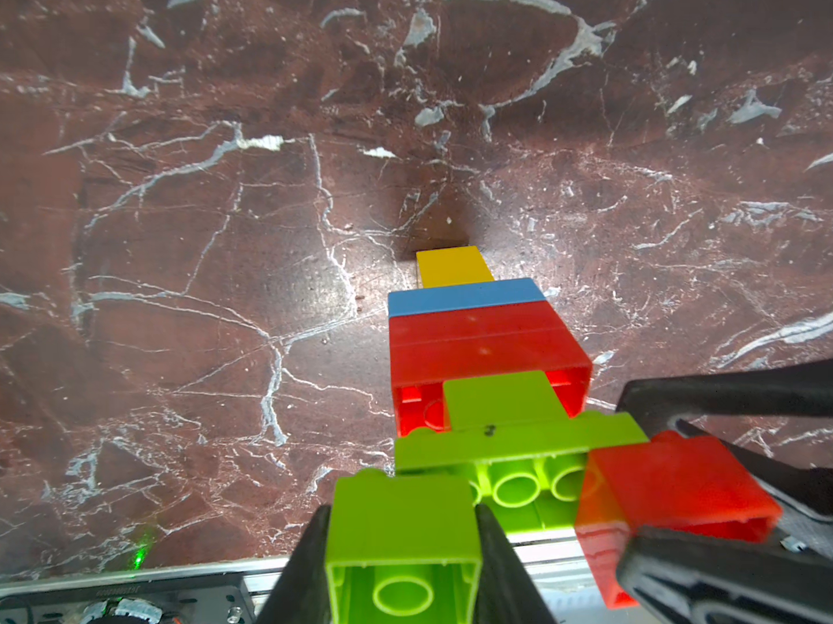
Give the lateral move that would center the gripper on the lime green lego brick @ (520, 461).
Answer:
30 mm right.
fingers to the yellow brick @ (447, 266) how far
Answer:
117 mm.
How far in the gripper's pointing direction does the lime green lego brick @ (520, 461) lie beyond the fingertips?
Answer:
10 mm.
